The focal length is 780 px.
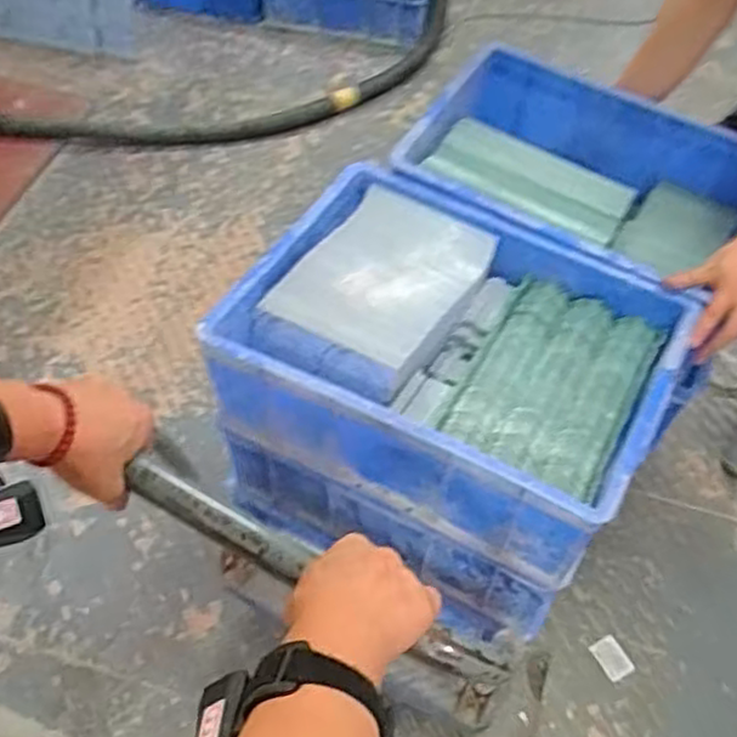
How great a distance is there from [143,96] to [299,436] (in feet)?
4.893

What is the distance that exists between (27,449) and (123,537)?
924 millimetres

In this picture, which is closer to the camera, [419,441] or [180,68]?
[419,441]

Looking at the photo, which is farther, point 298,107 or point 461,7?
point 461,7

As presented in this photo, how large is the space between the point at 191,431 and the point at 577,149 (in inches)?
34.45

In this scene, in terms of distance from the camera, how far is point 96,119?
2034 mm

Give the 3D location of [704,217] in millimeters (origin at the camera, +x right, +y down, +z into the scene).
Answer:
(471, -209, 1087)

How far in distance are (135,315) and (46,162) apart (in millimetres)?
526

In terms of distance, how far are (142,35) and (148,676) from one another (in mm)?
1756

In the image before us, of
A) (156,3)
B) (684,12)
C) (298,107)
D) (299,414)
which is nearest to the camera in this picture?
(299,414)

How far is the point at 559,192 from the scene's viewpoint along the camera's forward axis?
1085mm

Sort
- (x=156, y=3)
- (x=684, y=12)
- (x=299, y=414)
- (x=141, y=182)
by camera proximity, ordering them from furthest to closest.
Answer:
(x=156, y=3) → (x=141, y=182) → (x=684, y=12) → (x=299, y=414)

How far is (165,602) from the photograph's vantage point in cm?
130.0

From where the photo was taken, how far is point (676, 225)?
1082 mm

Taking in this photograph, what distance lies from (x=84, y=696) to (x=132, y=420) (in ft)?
2.792

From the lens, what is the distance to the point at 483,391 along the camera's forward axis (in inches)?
34.63

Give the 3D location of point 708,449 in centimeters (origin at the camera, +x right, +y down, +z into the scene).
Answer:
(67.5, 16.1, 150.2)

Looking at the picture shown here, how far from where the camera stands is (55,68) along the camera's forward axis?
6.956ft

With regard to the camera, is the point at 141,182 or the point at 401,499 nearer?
the point at 401,499

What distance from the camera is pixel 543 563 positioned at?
0.843 m

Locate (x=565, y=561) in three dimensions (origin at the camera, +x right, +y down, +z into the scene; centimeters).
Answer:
(21.1, 20.7, 81.2)

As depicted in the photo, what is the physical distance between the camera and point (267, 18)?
2379 mm

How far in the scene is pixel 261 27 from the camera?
2369mm
